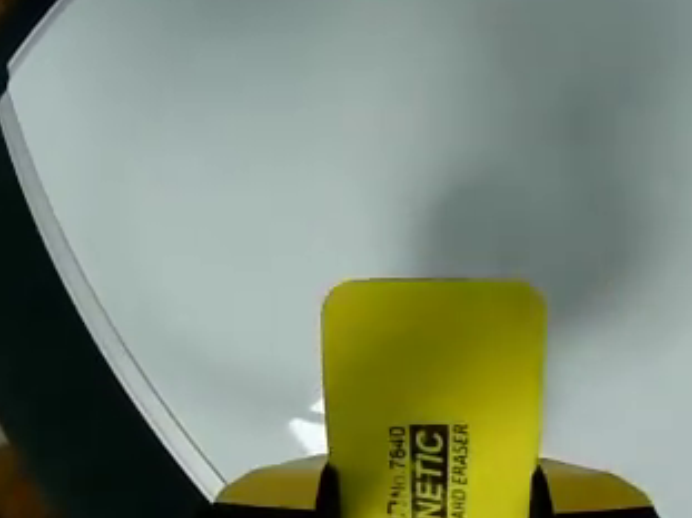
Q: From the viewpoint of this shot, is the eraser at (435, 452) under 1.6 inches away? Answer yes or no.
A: No.
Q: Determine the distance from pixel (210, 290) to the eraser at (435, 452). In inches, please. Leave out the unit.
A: 6.0
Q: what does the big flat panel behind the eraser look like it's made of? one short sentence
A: It looks like a smooth, glossy coated board.
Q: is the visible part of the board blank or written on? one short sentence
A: The visible part of the board is blank.
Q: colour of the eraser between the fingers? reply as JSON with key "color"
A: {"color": "yellow"}
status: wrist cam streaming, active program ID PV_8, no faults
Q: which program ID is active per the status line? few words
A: Program ID PV_8
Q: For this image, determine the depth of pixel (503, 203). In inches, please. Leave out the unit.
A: 7.3
